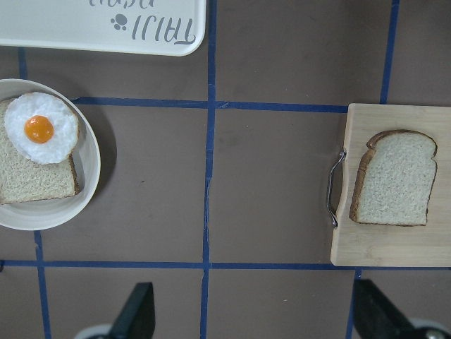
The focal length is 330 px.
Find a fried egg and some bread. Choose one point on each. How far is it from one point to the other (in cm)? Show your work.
Fried egg: at (41, 125), depth: about 40.7 cm
Bread: at (397, 171), depth: about 44.6 cm
Gap across the image: about 46.6 cm
Depth gap = 44.6 - 40.7 = 3.9 cm
Total distance = sqrt(gap across the image^2 + depth gap^2) = sqrt(46.6^2 + 3.9^2) = 46.8 cm
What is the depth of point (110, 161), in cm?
45.2
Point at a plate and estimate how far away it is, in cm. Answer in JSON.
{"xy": [33, 215], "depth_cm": 45.0}
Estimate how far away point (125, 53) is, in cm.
42.2
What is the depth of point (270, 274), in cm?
50.0
